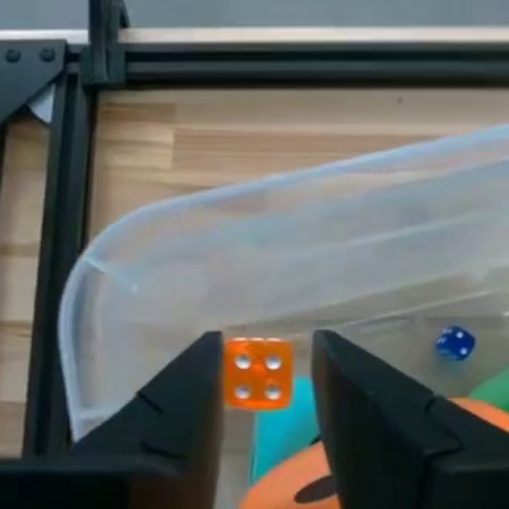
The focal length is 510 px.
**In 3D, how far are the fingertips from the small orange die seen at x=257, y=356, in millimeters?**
That's about 4 millimeters.

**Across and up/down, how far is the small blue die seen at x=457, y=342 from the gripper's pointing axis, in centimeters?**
The gripper should go 11.1 centimeters right and 7.6 centimeters down.

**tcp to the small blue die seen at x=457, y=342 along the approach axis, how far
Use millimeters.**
Approx. 140 millimeters.

